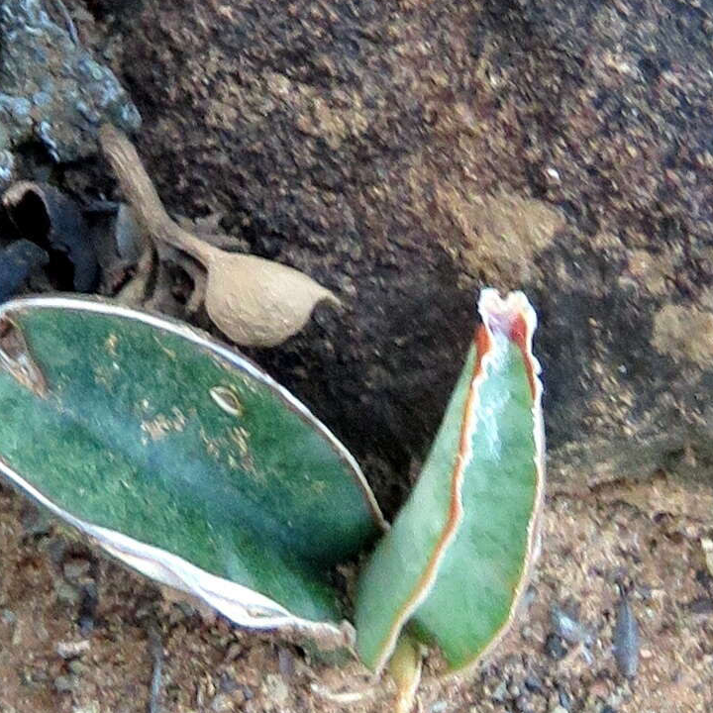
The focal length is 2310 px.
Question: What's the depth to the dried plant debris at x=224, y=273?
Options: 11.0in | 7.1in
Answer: 11.0in

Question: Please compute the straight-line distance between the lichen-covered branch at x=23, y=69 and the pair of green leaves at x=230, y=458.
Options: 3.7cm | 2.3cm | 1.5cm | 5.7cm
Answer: 5.7cm

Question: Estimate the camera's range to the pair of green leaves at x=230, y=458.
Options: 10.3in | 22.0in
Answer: 10.3in

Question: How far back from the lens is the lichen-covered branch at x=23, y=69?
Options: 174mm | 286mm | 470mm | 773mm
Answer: 286mm

